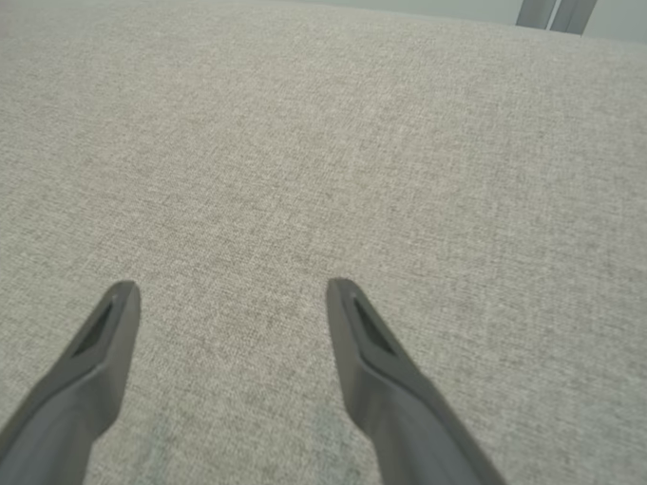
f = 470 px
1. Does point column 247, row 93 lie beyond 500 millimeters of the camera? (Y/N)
N.
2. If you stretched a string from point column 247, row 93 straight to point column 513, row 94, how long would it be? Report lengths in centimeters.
13.2
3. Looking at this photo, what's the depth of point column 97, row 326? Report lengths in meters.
0.087
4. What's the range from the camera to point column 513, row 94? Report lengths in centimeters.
25.8
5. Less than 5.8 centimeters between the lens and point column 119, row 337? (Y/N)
N.
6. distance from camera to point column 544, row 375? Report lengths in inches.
5.9
